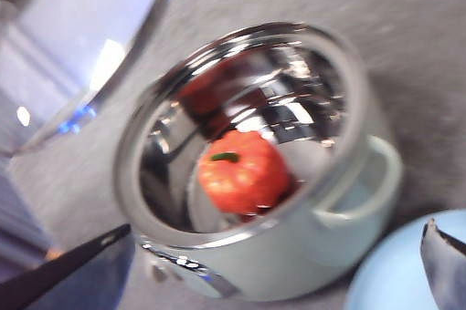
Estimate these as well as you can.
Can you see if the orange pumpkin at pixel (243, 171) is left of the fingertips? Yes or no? yes
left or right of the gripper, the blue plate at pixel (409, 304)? right
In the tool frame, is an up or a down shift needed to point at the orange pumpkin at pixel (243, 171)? down
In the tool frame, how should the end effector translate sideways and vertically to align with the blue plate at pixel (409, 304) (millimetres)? right: 104, down: 158
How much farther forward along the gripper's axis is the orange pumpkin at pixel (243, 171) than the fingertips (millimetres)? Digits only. 206
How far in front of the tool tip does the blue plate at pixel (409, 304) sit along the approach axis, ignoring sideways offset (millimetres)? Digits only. 149
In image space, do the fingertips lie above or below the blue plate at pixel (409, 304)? above
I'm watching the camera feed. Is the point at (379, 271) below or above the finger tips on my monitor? below
